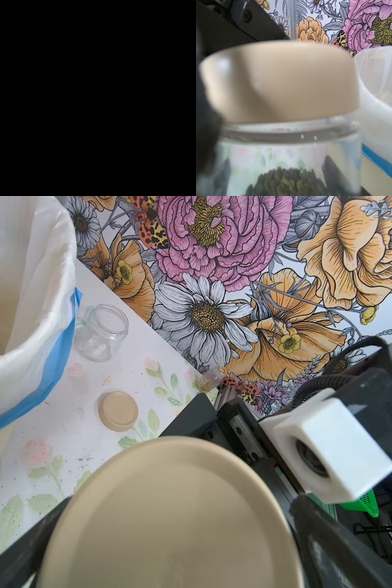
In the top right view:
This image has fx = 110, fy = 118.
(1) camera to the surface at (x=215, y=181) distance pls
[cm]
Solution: 6.1
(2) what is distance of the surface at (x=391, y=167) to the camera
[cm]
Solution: 15.2
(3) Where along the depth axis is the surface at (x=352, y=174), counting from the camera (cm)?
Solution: 24.0
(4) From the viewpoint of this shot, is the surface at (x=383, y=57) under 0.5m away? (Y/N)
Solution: Y
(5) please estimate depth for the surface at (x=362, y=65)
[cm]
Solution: 28.7
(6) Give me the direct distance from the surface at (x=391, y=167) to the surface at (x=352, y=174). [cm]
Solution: 11.1
